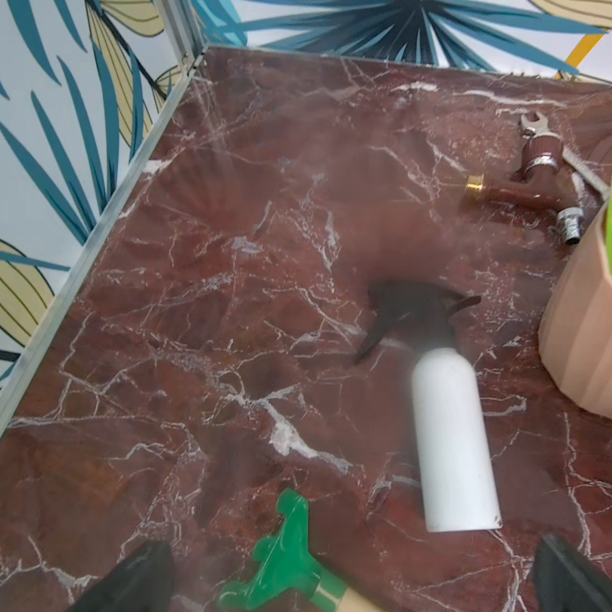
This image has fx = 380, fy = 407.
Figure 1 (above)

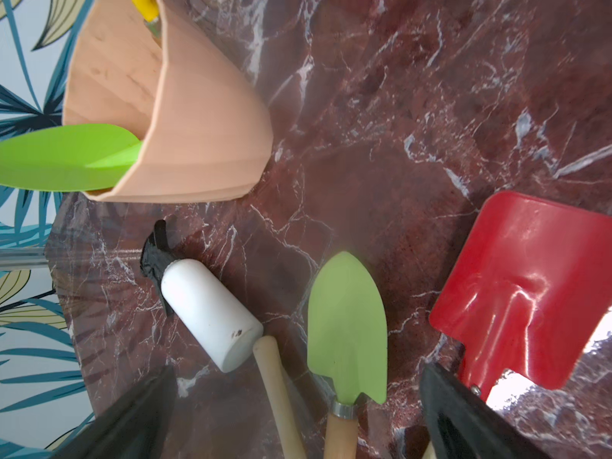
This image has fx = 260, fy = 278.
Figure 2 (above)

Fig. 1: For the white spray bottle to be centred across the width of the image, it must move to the left.
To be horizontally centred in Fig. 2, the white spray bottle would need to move right.
